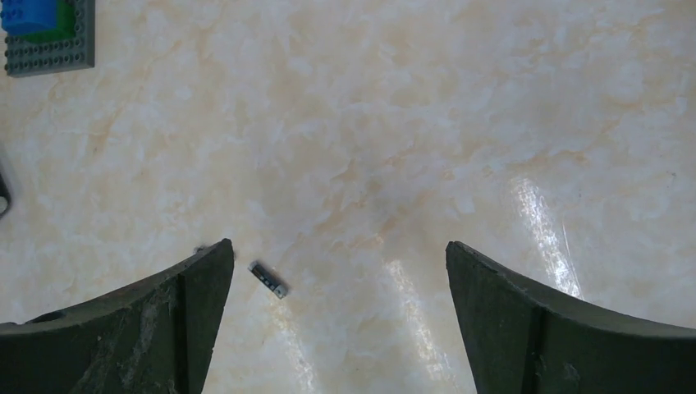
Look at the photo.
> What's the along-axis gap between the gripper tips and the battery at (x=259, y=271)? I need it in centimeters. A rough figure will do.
8cm
